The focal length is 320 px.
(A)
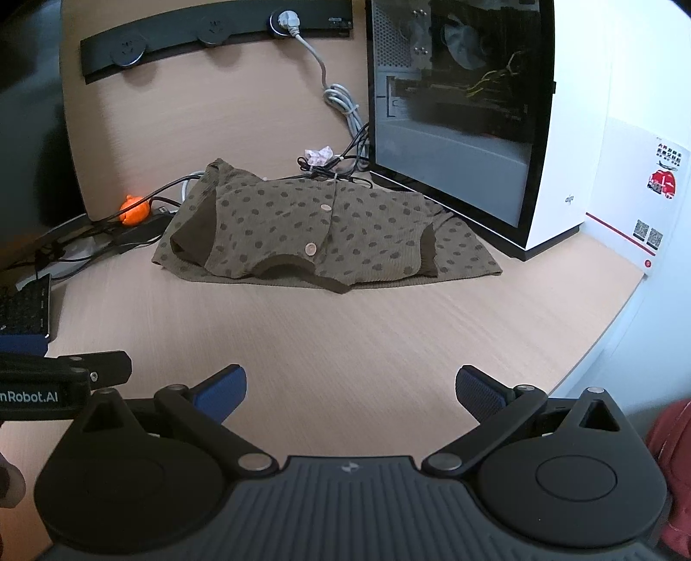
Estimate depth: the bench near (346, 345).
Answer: 27.5cm
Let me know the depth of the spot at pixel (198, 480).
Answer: 4.7cm
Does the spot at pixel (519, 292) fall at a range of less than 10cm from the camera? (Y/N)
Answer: N
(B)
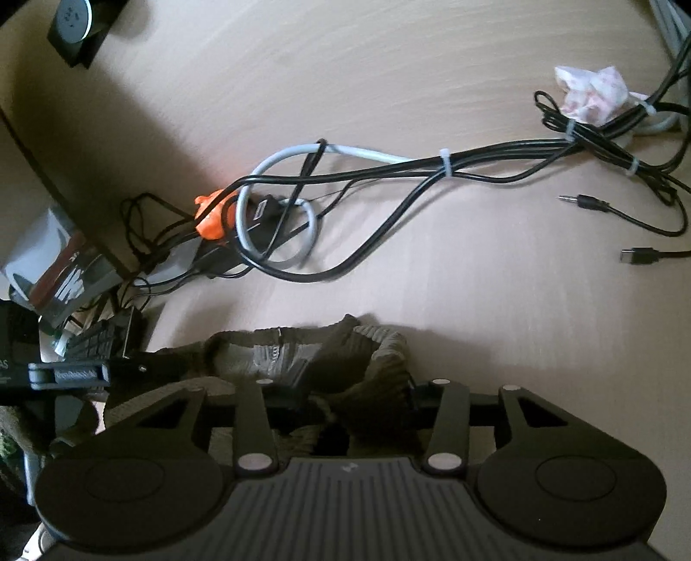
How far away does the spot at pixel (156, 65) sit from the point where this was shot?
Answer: 20.8cm
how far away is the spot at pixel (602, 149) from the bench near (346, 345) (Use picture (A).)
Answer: 47.5cm
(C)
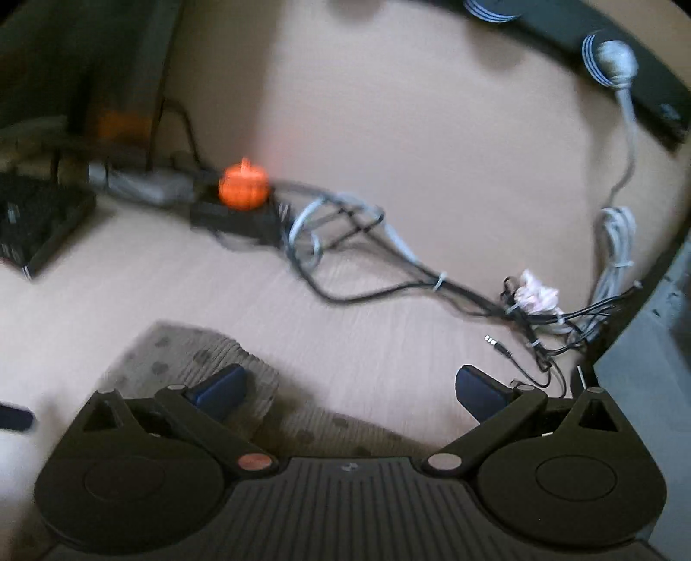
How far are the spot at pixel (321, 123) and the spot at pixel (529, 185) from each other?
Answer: 23.4cm
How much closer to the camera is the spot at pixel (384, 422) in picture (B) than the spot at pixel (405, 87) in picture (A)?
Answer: 32.5cm
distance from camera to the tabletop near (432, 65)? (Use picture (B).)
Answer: 18.0cm
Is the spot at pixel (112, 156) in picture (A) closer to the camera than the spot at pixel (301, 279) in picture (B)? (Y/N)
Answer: N
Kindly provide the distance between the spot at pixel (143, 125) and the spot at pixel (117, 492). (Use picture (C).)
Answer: 29.5cm
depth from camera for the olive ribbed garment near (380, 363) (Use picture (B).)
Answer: 13.1cm
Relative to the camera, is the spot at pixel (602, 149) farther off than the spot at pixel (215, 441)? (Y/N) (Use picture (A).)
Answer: Y
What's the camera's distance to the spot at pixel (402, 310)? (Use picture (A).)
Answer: 30.8cm
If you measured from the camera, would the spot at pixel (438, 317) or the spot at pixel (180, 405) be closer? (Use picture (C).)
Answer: The spot at pixel (180, 405)
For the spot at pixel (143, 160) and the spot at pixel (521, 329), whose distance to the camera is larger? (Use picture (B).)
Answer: The spot at pixel (143, 160)
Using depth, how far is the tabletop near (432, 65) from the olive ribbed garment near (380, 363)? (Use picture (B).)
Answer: 20.1cm
